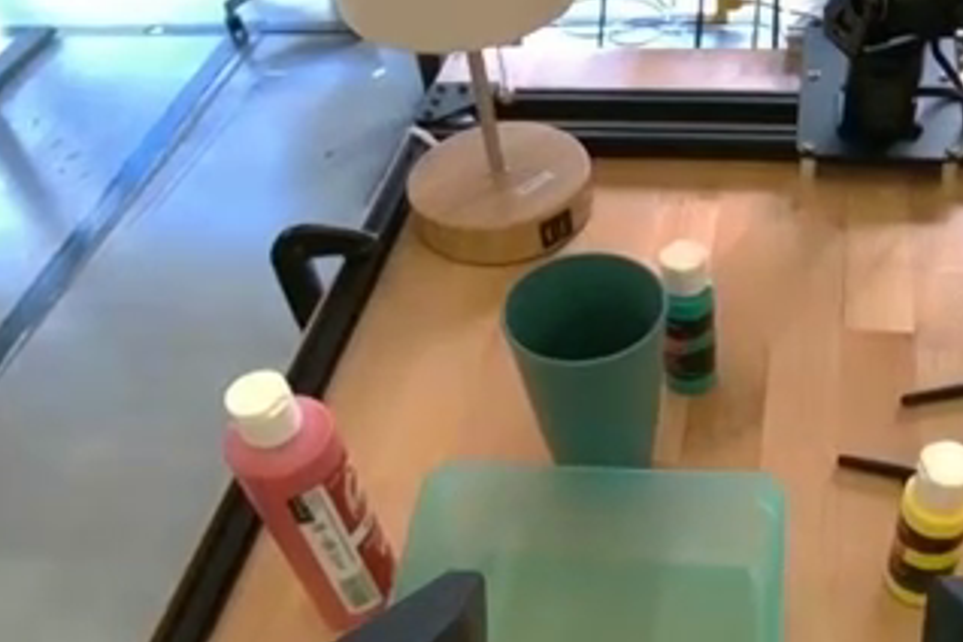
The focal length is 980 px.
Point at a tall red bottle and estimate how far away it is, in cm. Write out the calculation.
Location: (289, 464)
Endpoints: (263, 520), (353, 469)
Size in pixels = √((353 − 263)² + (520 − 469)²) = 103 px
Real size ≈ 4.6 cm
Distance = focal length × real size ÷ size in pixels = 980 × 4.6 ÷ 103 = 43.8 cm
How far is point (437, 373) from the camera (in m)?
0.65
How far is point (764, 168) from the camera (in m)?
0.78
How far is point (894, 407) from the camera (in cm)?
60.4
